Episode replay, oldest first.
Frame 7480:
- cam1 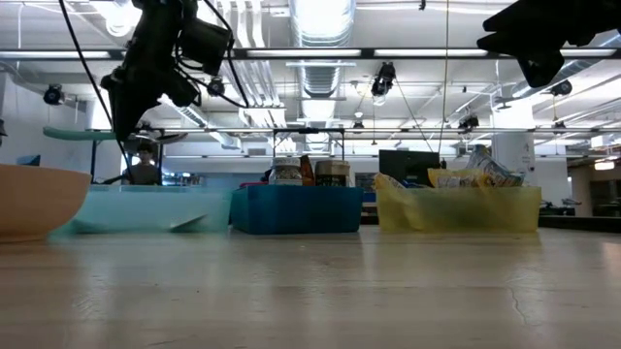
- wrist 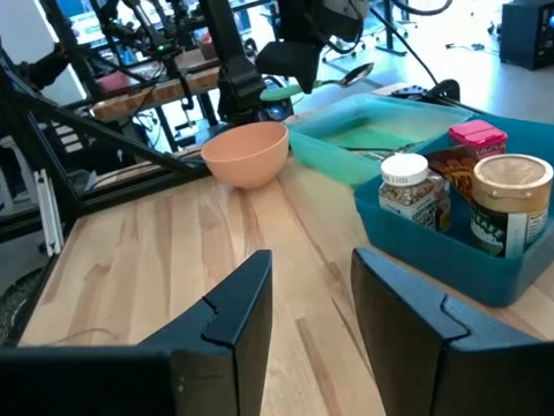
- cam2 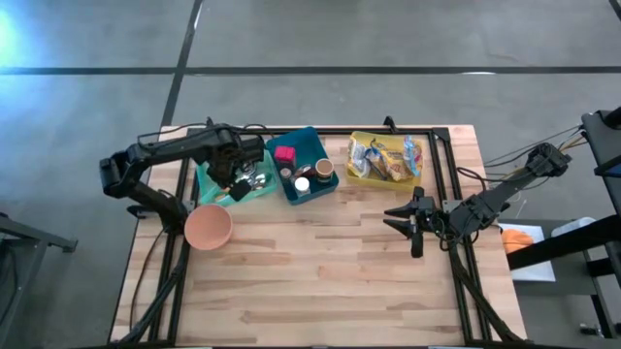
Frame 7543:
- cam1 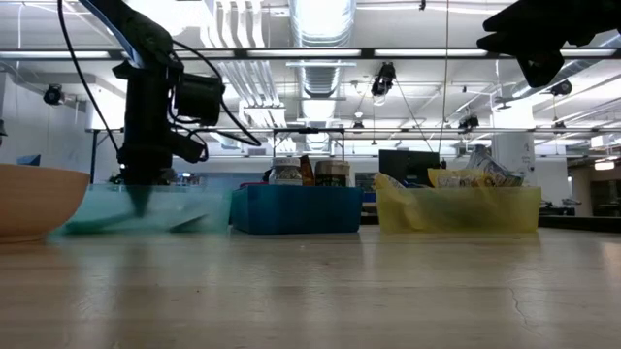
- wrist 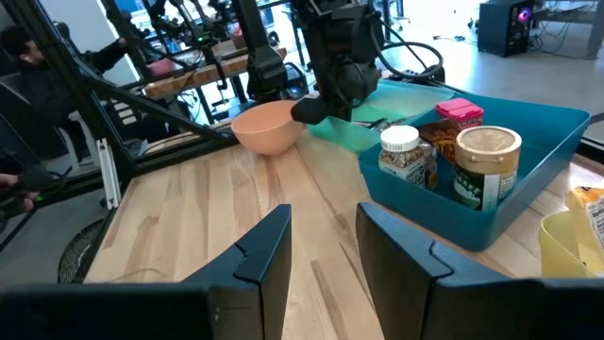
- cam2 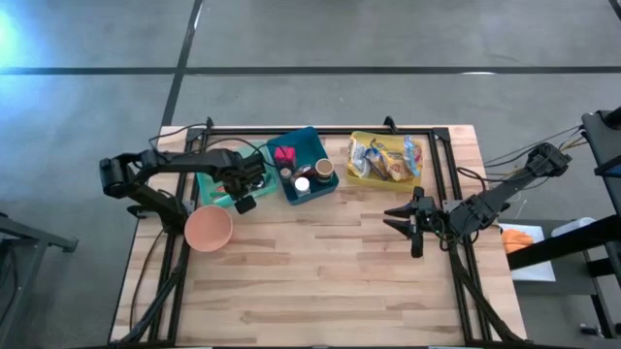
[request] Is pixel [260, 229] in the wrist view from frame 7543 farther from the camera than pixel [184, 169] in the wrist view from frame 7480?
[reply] No
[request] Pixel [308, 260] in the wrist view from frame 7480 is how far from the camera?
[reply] 451 millimeters
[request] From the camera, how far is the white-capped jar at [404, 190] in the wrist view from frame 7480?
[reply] 361 millimeters
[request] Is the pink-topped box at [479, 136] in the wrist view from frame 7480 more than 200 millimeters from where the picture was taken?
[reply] Yes
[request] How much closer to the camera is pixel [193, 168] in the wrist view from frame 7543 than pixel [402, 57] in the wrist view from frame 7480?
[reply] 3490 millimeters
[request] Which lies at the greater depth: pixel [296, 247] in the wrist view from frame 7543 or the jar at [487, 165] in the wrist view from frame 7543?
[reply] Pixel [296, 247] in the wrist view from frame 7543
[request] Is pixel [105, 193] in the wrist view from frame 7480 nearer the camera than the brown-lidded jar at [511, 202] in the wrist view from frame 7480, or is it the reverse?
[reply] The brown-lidded jar at [511, 202] in the wrist view from frame 7480
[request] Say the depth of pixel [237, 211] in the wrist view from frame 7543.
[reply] 501 millimeters
